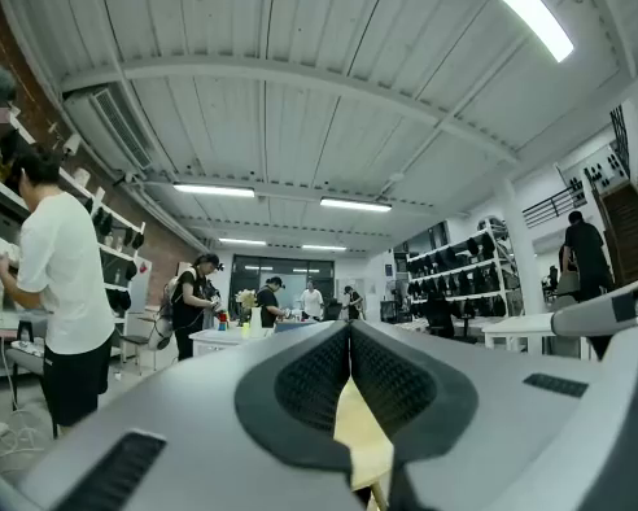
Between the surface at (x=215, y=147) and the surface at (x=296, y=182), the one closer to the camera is the surface at (x=215, y=147).
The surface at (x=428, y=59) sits 0.99 metres from the camera.
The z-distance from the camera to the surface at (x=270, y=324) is 3.13 metres.
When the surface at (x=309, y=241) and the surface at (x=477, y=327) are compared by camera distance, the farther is the surface at (x=309, y=241).
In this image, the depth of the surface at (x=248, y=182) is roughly 3.00 metres.
